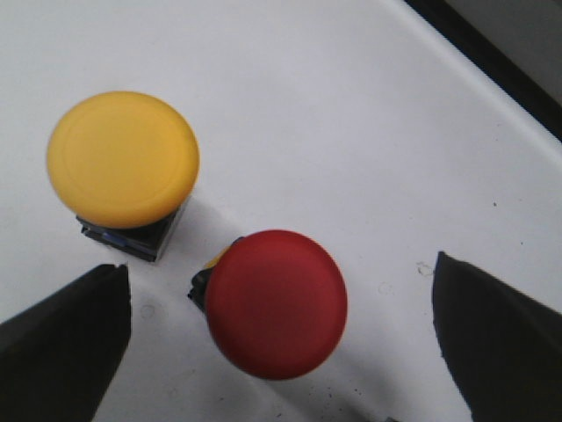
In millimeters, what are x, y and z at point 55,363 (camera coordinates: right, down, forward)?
(-40, 31, 78)

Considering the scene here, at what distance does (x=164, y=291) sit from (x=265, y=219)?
0.175 ft

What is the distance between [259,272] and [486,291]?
0.055 m

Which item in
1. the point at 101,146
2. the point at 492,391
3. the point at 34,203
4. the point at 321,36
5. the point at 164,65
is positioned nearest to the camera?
the point at 492,391

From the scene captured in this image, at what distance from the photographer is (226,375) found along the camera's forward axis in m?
0.176

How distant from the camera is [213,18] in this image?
0.220 metres

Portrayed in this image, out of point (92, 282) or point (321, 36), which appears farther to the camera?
point (321, 36)

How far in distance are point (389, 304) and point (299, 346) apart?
0.099 m

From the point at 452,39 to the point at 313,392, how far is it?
8.13 inches

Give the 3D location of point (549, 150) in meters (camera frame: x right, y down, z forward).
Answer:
(0.152, -0.023, 0.247)

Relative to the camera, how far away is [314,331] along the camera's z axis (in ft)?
0.373

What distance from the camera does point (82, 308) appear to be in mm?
86

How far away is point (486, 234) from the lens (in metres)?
0.222

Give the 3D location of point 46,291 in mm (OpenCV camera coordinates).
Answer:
(-92, 39, 169)

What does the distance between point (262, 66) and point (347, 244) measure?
99 mm

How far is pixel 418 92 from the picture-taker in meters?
0.237

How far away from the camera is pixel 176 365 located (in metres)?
0.173

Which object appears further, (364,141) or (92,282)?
(364,141)

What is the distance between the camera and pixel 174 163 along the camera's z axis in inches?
4.62

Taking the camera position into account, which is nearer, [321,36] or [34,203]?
[34,203]

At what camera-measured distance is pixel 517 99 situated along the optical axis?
0.827ft

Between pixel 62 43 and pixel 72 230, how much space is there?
87 millimetres

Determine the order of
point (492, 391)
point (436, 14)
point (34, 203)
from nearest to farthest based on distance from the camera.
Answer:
point (492, 391) → point (34, 203) → point (436, 14)
